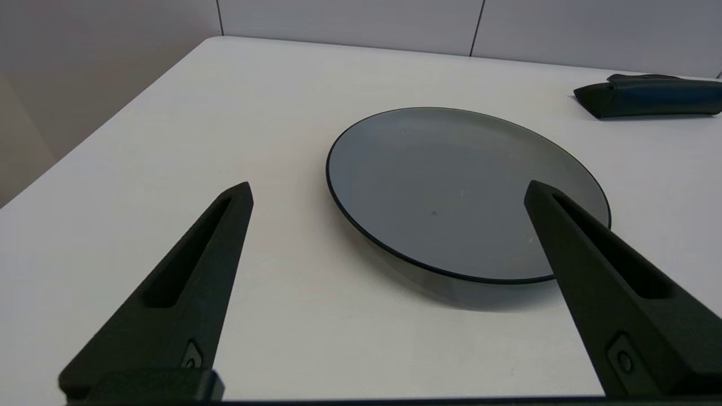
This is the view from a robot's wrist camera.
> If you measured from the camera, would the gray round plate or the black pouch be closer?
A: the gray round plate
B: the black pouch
A
